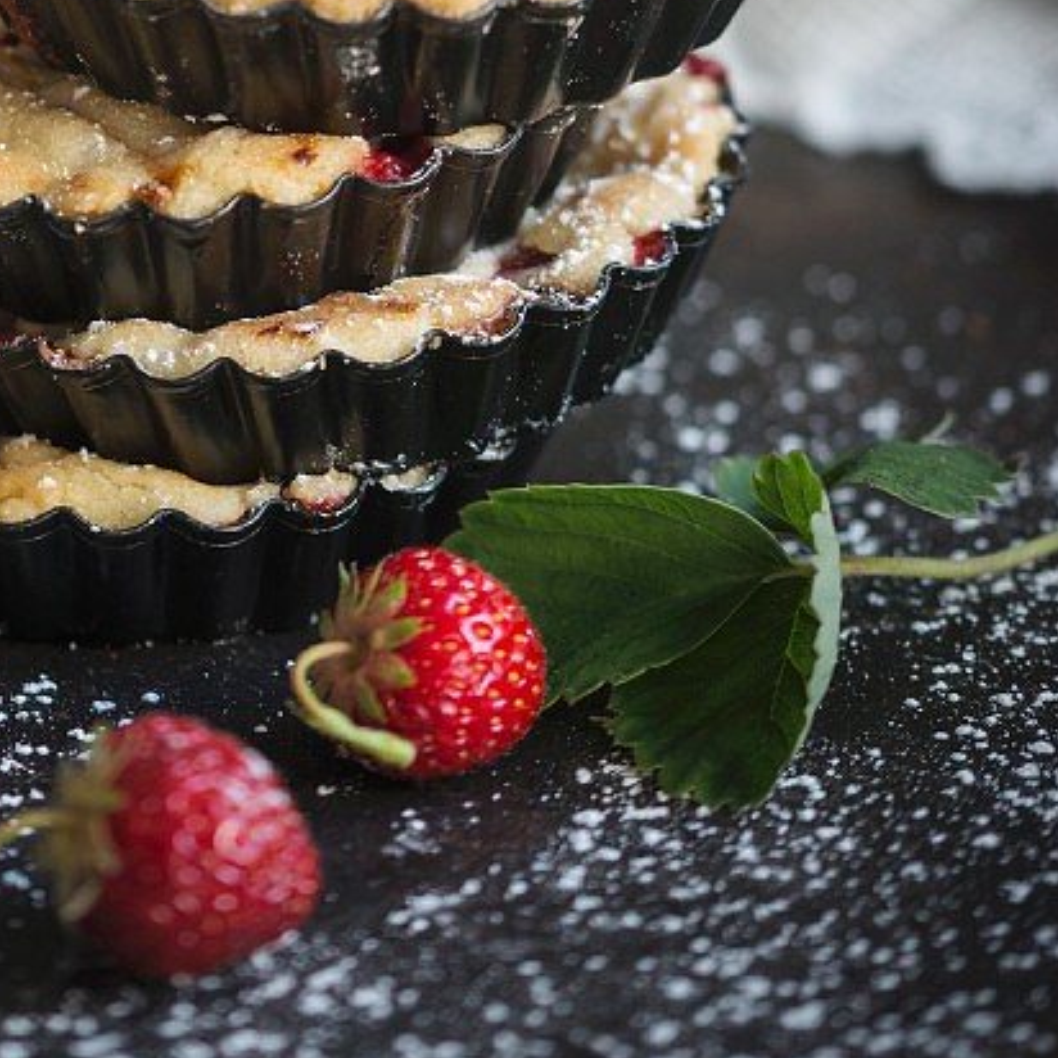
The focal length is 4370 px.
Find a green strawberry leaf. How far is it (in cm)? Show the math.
Location: (679, 617)
Edges: (491, 494), (817, 707)
Span in pixels = sqrt((817 - 491)^2 + (707 - 494)^2) = 389 px
Real span ≈ 4.2 cm
Distance = focal length * real span / span in pixels = 4370 * 4.2 / 389 = 47.2 cm
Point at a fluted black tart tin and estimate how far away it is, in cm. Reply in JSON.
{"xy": [396, 39], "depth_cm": 46.1}
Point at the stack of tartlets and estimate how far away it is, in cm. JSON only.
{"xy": [250, 119], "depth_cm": 47.6}
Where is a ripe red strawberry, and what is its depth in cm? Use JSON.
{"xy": [160, 853], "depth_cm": 43.6}
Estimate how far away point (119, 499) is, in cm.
48.3
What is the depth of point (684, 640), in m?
0.477
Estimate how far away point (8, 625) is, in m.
0.499
